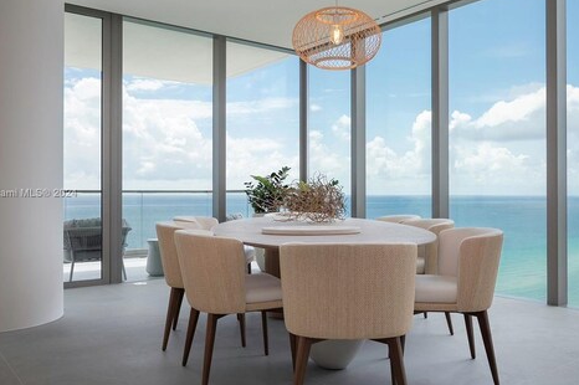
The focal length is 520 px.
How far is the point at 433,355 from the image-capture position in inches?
116

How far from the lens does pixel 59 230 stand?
418 centimetres

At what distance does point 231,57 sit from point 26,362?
14.8 ft

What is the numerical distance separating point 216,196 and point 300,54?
285cm

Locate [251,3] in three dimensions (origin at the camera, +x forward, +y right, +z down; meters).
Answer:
(5.28, -0.38, -1.91)

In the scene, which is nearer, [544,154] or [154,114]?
[544,154]

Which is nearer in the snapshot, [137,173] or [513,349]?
[513,349]

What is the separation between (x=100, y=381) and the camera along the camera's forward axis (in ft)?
8.64

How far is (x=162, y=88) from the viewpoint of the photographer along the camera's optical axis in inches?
234

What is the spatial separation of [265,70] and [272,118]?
0.66m

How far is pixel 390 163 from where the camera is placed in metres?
9.67

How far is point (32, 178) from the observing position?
155 inches

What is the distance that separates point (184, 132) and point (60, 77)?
2.02 meters

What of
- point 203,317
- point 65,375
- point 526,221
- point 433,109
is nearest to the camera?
point 65,375

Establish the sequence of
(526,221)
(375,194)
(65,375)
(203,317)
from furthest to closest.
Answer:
(526,221), (375,194), (203,317), (65,375)

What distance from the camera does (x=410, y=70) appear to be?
12569mm

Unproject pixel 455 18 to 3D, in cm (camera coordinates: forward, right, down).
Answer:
(1373, 444, -467)

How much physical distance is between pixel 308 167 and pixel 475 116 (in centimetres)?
674

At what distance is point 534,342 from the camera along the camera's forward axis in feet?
10.4

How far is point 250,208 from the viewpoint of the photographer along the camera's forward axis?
22.0 feet

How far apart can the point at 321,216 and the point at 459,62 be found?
11.4 metres

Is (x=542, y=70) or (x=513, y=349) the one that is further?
(x=542, y=70)

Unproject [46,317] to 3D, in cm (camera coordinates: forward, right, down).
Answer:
(398, -180, 93)
